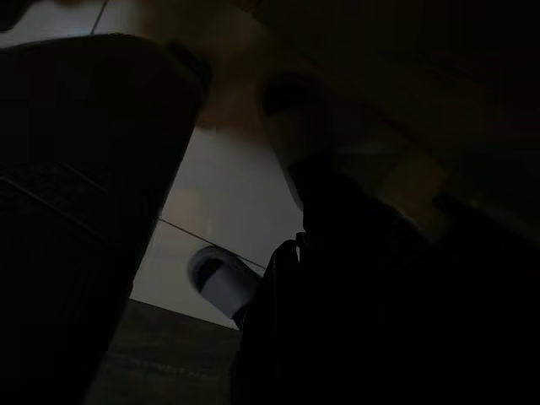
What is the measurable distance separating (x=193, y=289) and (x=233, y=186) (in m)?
0.282

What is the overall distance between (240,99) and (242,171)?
0.122 meters

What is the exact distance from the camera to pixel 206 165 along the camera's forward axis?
22.87 inches

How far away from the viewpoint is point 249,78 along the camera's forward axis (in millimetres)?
525

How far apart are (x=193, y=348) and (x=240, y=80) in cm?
67.3

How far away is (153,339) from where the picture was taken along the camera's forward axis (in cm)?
81.3

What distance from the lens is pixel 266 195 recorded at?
621 millimetres

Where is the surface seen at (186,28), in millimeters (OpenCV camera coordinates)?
(-115, -234, 484)

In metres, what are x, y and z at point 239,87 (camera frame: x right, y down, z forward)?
(-0.045, -0.165, 0.529)

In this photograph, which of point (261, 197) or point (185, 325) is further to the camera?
point (185, 325)

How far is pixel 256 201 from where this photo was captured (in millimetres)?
623

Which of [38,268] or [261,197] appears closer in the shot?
[38,268]

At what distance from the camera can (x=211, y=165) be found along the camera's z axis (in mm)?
582

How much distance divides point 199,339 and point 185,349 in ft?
0.151

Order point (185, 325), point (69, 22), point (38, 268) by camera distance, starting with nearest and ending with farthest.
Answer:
point (38, 268), point (69, 22), point (185, 325)

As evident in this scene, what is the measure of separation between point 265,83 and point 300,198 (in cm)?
18.7

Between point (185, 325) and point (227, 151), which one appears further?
point (185, 325)

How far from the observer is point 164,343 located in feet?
2.726

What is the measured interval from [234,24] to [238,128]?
0.152m

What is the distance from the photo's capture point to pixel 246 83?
0.528 metres

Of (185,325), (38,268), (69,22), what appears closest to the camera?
(38,268)

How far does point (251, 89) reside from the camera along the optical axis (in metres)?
0.532

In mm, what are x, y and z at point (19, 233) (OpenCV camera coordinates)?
(-72, 11, 99)
